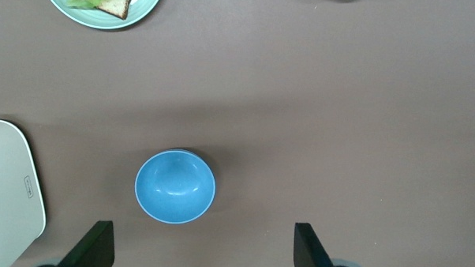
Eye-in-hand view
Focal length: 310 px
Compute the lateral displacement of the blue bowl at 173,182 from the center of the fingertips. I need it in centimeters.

8.4 centimeters to the left

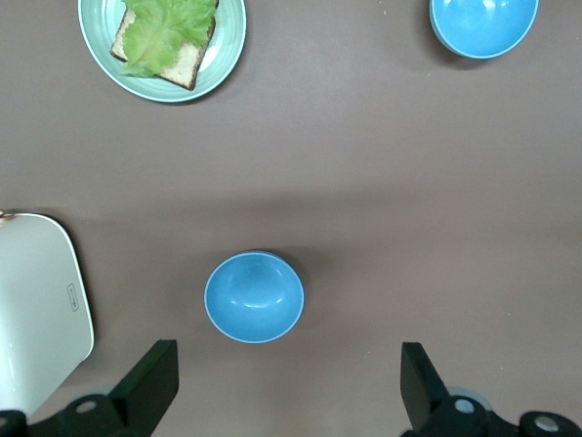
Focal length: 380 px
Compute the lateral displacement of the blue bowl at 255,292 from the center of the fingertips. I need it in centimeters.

8.0 centimeters to the left

